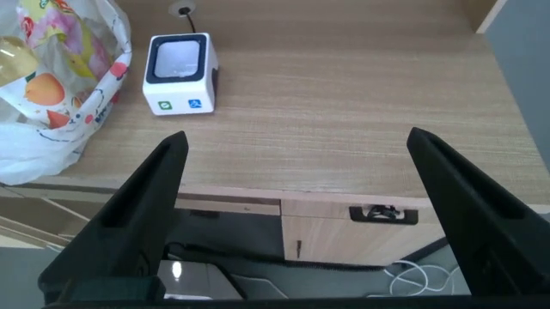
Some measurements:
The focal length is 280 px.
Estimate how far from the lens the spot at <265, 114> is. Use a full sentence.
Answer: Looking through the camera, the spot at <265, 114> is about 43.8 cm away.
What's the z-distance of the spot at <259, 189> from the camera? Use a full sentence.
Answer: The spot at <259, 189> lies at roughly 37.9 cm from the camera.
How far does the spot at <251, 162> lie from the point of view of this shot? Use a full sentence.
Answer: From the lens, the spot at <251, 162> is about 39.6 cm away.
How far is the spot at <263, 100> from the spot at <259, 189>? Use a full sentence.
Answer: The spot at <263, 100> and the spot at <259, 189> are 15.2 cm apart.
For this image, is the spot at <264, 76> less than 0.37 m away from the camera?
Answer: Nope
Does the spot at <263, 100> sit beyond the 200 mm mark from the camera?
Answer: Yep
